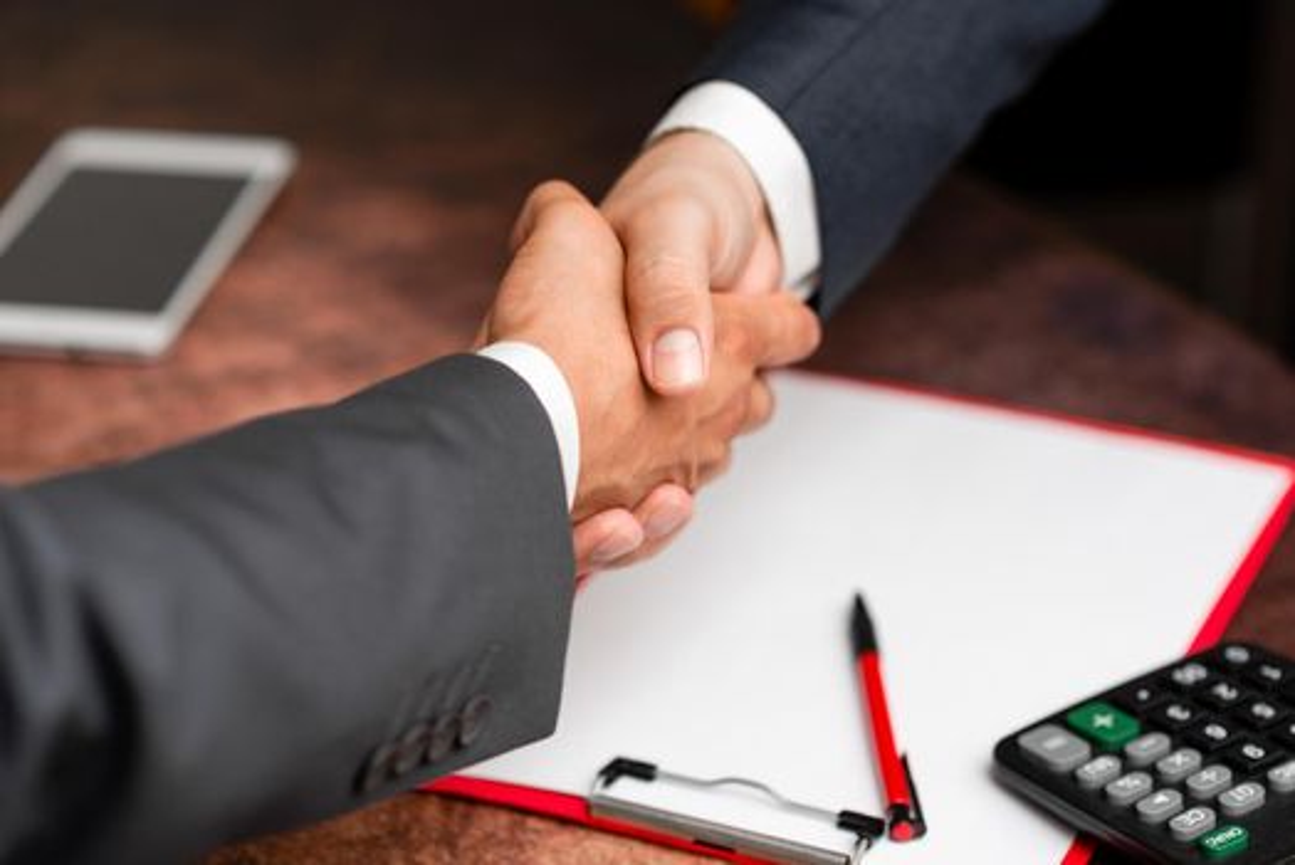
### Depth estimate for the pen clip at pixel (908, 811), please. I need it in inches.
The camera is 38.6 in from the pen clip at pixel (908, 811).

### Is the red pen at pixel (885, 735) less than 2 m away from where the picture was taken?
yep

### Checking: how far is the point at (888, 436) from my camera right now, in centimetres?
About 121.5 cm from the camera.

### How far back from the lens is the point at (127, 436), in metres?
1.262 m or so.

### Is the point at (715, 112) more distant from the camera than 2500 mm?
nope

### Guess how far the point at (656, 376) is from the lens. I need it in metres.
About 1.115 m from the camera.

